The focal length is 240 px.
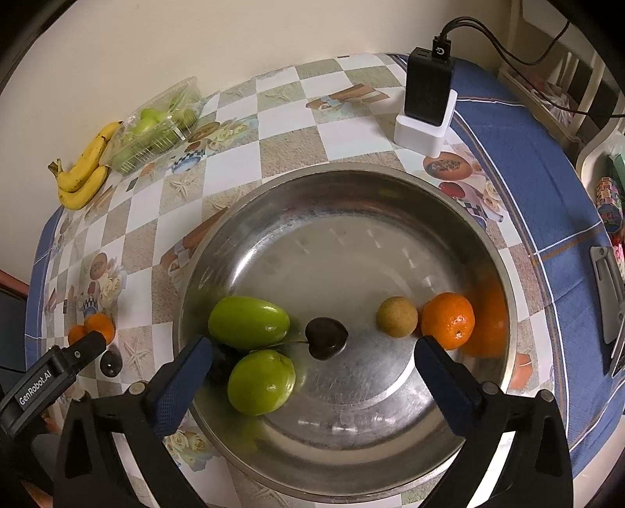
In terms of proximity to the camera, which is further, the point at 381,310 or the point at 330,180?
the point at 330,180

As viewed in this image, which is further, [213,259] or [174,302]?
[174,302]

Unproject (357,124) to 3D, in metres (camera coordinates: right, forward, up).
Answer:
(0.049, 0.219, 0.154)

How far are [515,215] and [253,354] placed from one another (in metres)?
0.247

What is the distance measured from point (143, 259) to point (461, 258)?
298mm

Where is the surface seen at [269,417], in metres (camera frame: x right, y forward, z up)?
(-0.030, 0.147, -0.107)

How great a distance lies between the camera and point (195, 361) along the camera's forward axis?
0.285 feet

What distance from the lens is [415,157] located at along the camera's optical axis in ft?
0.639

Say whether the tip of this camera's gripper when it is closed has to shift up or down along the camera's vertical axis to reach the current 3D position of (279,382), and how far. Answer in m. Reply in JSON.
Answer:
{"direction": "down", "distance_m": 0.030}

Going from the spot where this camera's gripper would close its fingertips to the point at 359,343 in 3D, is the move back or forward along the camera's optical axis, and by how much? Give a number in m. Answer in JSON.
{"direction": "forward", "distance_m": 0.025}

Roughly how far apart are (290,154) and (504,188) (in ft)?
0.717

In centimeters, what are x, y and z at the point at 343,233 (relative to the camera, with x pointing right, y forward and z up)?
(2.4, 18.0, 2.7)

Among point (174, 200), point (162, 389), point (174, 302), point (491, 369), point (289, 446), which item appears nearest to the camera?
point (162, 389)

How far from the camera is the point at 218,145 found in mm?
246

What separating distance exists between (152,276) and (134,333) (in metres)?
0.064

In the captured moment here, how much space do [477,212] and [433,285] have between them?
0.083 m

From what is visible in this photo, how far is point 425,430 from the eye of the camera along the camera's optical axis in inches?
4.79

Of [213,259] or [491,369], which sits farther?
[213,259]

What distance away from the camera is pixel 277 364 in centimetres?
13.3

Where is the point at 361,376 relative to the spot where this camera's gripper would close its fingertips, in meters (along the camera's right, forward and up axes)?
(0.033, 0.018, -0.036)

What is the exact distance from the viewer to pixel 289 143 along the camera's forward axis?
8.86 inches

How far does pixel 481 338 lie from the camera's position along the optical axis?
0.127 m

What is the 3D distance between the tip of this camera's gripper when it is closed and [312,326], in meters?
0.016

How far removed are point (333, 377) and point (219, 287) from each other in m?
0.106

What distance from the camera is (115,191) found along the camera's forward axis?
0.910 ft

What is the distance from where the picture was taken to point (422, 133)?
17.3cm

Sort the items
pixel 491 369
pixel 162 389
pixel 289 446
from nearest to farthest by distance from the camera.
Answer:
pixel 162 389
pixel 491 369
pixel 289 446
